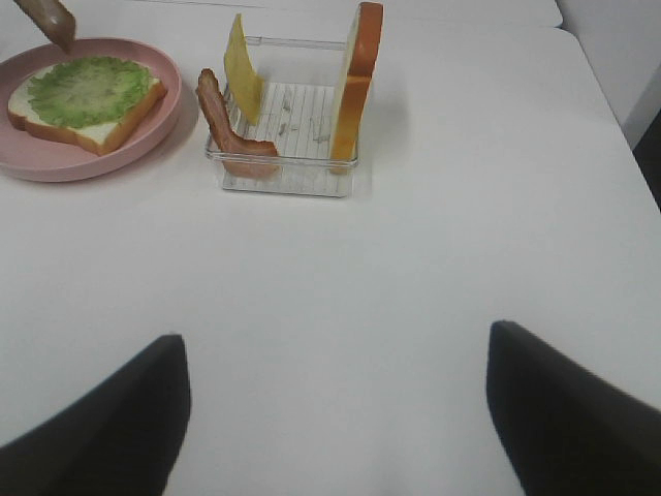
Are my finger tips less than 200 mm off from the brown bacon strip located at column 212, row 102?

Nope.

Distance between end-effector fingertips and the pale top bread slice located at column 362, row 51? [mm] Leave out the unit.

337

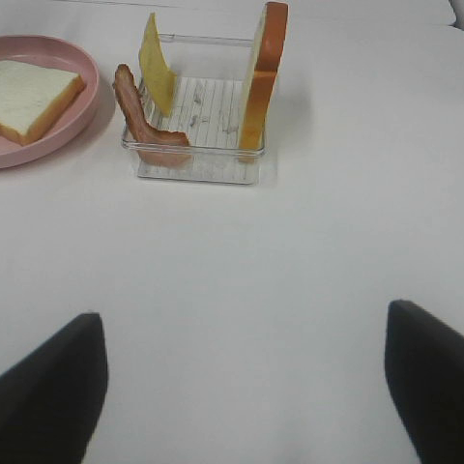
Are my finger tips less than 600 mm off from the brown bacon strip located at column 126, row 91?

Yep.

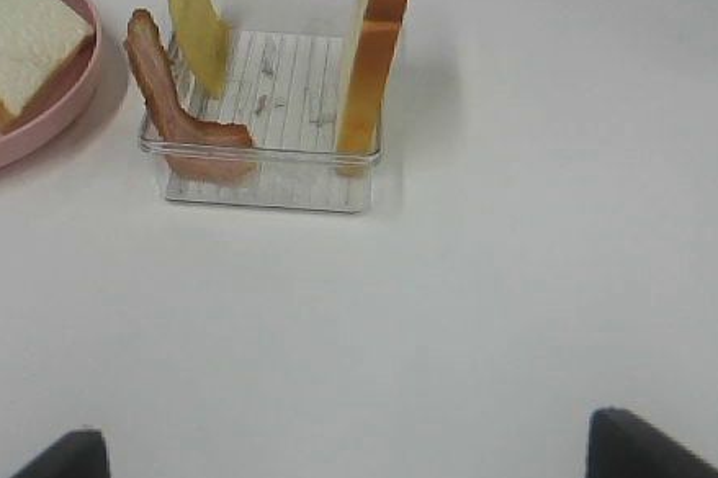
Are my finger tips less than 700 mm off from the brown bacon strip located at column 149, row 63?

Yep.

